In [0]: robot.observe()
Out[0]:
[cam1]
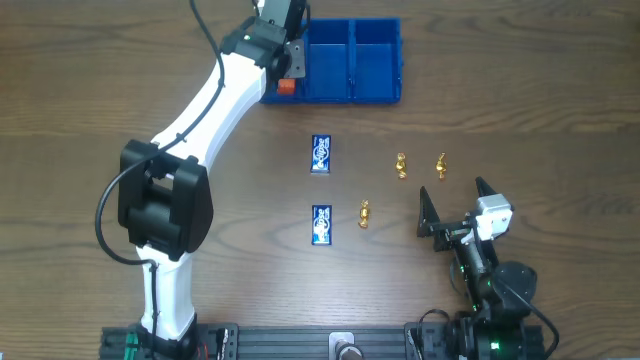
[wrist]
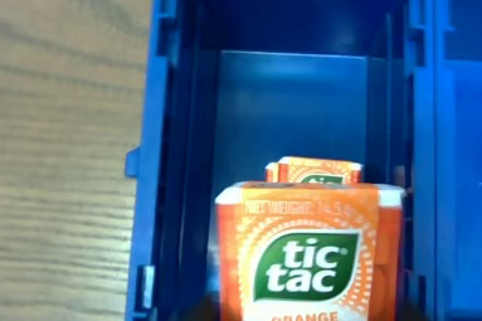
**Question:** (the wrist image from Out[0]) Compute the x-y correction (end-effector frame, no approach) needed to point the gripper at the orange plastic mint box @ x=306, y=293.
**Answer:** Shift it 0.1 inches right and 0.3 inches up.

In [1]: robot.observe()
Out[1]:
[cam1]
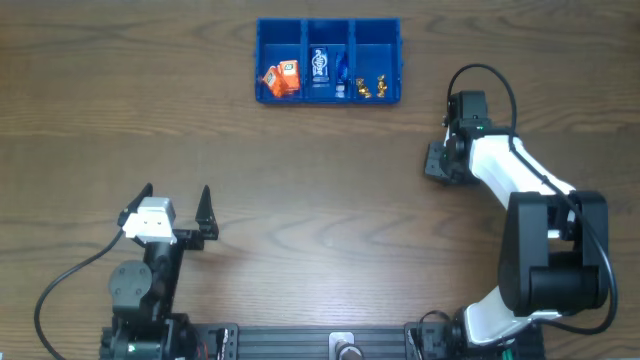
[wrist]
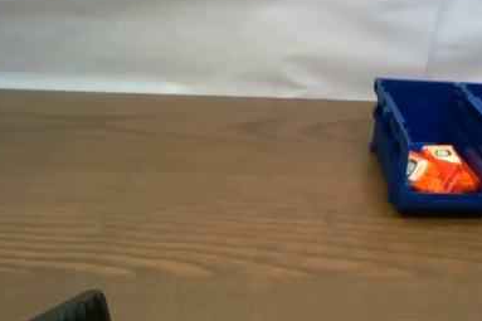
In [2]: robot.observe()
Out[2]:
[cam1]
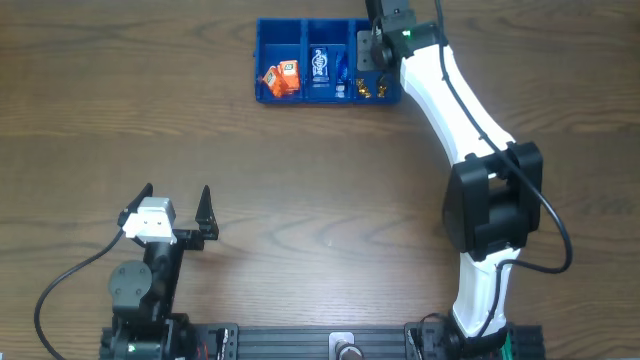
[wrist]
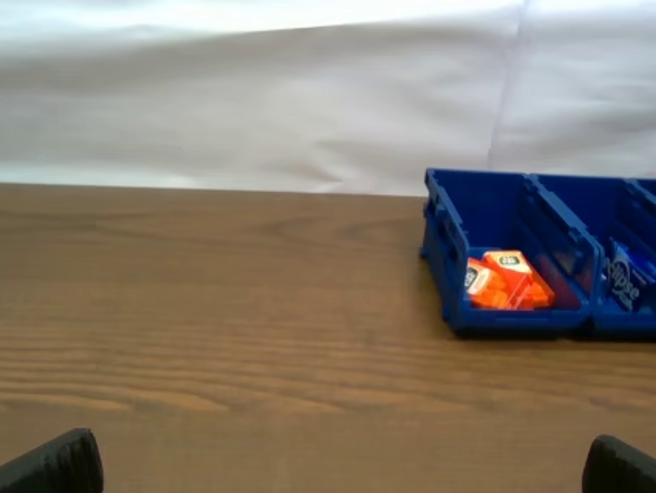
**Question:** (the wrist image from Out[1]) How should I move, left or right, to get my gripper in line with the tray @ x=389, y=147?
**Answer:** From what I can see, right.

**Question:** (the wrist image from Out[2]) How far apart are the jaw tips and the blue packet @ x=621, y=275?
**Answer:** Close to 15.9 inches.

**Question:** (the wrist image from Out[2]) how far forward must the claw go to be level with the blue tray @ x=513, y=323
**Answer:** Around 9.9 inches forward.

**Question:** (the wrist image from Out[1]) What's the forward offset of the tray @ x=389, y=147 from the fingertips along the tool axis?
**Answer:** Around 11.9 inches forward.

